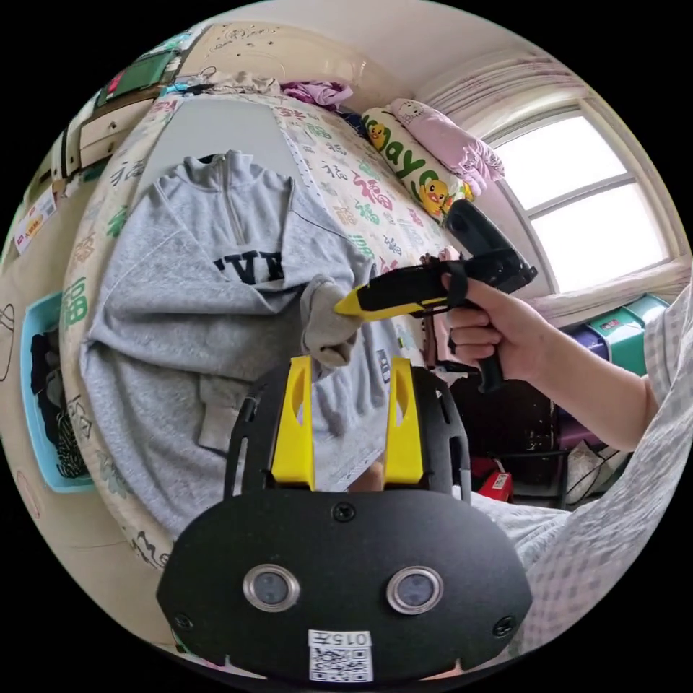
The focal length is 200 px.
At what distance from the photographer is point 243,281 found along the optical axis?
0.313m

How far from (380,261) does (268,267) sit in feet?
1.186

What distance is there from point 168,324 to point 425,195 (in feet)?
4.375

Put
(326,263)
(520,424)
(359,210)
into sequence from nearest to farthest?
1. (326,263)
2. (359,210)
3. (520,424)

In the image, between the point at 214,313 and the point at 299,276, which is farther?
the point at 299,276

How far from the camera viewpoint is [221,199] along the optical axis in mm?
304

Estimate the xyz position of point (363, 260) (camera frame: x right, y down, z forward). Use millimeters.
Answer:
(37, -247, 500)

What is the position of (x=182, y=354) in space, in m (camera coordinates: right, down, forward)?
(-0.241, 0.000, 0.233)

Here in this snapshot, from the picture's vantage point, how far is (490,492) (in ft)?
2.308

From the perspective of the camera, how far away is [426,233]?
3.012 feet

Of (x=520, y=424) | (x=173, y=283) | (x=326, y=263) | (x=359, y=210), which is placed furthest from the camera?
(x=520, y=424)

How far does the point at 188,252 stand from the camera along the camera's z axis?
10.09 inches

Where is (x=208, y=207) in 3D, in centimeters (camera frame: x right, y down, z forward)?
(-28.8, -29.9, 28.6)

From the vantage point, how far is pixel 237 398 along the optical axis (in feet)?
0.880

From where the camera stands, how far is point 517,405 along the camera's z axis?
89.5 cm

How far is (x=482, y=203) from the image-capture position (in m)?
1.114

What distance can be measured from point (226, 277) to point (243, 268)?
0.037 m

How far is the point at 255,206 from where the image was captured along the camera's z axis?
35.2 centimetres

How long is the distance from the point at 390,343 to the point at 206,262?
0.441 meters

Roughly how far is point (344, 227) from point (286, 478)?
0.621m

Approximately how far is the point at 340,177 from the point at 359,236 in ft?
1.063

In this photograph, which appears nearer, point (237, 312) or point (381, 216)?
point (237, 312)

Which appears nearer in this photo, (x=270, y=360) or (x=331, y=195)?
(x=270, y=360)
